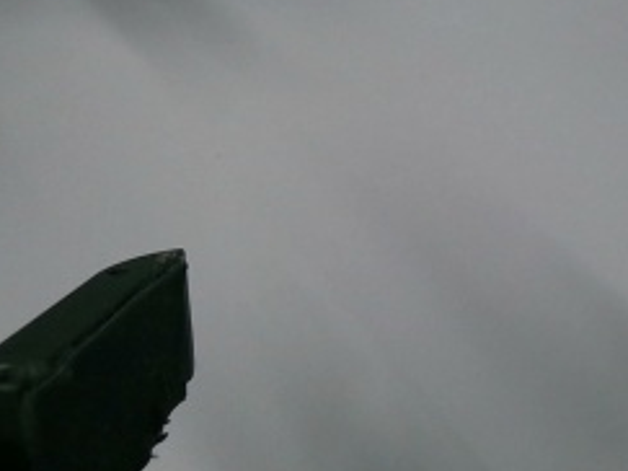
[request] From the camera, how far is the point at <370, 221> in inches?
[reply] Seen from the camera, the point at <370, 221> lies at a depth of 7.8 in.
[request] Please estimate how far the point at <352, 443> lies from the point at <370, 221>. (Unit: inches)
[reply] The 3D distance between the point at <352, 443> and the point at <370, 221> comes to 3.0 in.
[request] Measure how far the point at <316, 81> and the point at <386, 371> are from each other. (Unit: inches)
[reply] Between the point at <316, 81> and the point at <386, 371>, the distance is 5.4 in.
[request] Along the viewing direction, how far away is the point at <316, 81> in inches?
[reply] Along the camera's viewing axis, the point at <316, 81> is 9.7 in out.
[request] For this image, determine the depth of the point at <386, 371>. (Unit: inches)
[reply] The picture puts the point at <386, 371> at a depth of 6.4 in.
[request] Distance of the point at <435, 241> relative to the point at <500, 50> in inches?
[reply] The vector from the point at <500, 50> to the point at <435, 241> has a length of 4.4 in.
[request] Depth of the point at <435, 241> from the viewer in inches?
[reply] Seen from the camera, the point at <435, 241> lies at a depth of 7.4 in.
